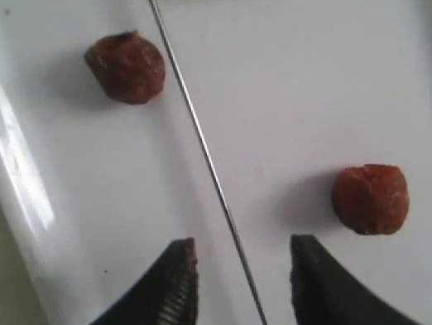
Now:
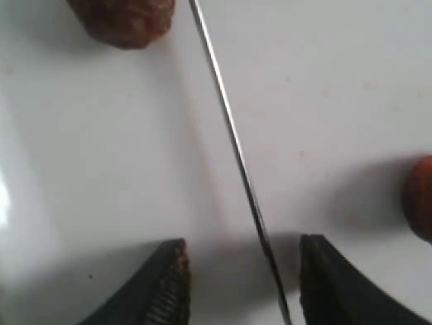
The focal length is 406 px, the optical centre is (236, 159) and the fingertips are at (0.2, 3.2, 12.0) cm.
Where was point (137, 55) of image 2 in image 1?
[141, 108]
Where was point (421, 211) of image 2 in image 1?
[343, 206]
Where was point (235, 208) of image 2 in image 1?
[211, 211]
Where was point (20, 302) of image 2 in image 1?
[54, 290]
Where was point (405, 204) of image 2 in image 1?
[334, 203]
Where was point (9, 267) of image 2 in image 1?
[47, 262]
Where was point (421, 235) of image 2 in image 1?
[346, 223]
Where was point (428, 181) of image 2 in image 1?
[345, 184]
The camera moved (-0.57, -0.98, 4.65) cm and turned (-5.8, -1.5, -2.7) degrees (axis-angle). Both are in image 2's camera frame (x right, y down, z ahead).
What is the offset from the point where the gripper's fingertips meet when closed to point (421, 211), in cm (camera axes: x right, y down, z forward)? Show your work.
In image 1: (343, 206)
Lens distortion: small
Without the rotation = (343, 206) rotated by (5.8, 1.5, 2.7) degrees = (352, 170)
Shift in x = 352 - 421 = -69 px
Pixels from centre = 352 - 236 = 116 px
Depth = (focal length × move right - pixels from centre × move ahead) / shift = (406 × (-0.57) - 116 × 4.65) / (-69) = (-231.42 - 539.4) / (-69) = -770.82 / (-69) = 11.2 cm
Right of the camera = (x - centre x) × depth / focal length = (421 - 236) × 11.2 / 406 = 5.1 cm
Down from the camera = (y - centre y) × depth / focal length = (211 - 159) × 11.2 / 406 = 1.4 cm
Offset = (right, down, depth) - fingertips = (5.1, 1.4, 11.2) - (0.2, 3.2, 12.0) = (4.9, -1.8, -0.8) cm
Is that point where the fingertips would close? no
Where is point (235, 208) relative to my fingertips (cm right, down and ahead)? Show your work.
In image 1: (211, 211)
Lens distortion: small
Without the rotation = (211, 211) rotated by (5.8, 1.5, 2.7) degrees = (220, 169)
Shift in y = 169 - 208 = -39 px
Pixels from centre = 169 - 159 = 10 px
Depth = (focal length × move down - pixels from centre × move ahead) / shift = (406 × (-0.98) - 10 × 4.65) / (-39) = (-397.88 - 46.5) / (-39) = -444.38 / (-39) = 11.4 cm
Right of the camera = (x - centre x) × depth / focal length = (235 - 236) × 11.4 / 406 = 0.0 cm
Down from the camera = (y - centre y) × depth / focal length = (208 - 159) × 11.4 / 406 = 1.4 cm
Offset = (right, down, depth) - fingertips = (0.0, 1.4, 11.4) - (0.2, 3.2, 12.0) = (-0.2, -1.8, -0.6) cm
Is that point where the fingertips would close? no
